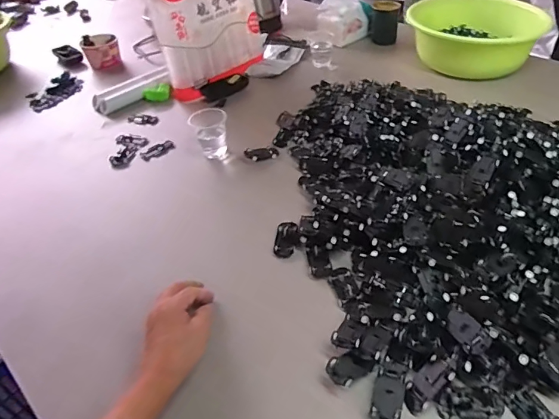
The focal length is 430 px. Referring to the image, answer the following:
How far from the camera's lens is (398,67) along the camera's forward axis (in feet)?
3.650

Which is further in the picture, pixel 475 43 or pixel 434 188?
pixel 475 43

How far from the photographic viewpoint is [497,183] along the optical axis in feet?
1.971

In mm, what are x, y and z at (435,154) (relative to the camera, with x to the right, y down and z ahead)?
(243, -87, 649)

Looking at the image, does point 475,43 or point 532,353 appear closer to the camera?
point 532,353

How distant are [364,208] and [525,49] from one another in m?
0.634

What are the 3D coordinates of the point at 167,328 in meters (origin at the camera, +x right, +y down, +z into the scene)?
(-0.118, 0.126, 0.497)

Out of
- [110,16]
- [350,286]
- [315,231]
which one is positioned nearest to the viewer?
[350,286]

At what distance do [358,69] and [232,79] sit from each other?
341 millimetres

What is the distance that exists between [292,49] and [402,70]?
11.81 inches

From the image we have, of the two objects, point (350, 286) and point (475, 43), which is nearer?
point (350, 286)

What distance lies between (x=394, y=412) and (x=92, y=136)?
2.430ft

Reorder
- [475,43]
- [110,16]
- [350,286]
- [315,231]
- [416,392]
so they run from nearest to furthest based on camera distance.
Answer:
1. [416,392]
2. [350,286]
3. [315,231]
4. [475,43]
5. [110,16]

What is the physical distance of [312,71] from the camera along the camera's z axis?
1032 millimetres

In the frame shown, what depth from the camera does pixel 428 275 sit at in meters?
0.550

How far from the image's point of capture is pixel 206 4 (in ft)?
2.997

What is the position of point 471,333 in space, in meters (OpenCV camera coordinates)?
(0.209, 0.132, 0.468)

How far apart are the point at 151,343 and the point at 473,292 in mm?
360

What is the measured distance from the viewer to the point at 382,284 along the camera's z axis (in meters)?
0.546

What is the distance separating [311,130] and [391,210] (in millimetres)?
281

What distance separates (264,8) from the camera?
1.225 meters

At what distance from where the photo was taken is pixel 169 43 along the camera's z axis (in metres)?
0.902

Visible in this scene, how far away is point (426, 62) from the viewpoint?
1.007 m
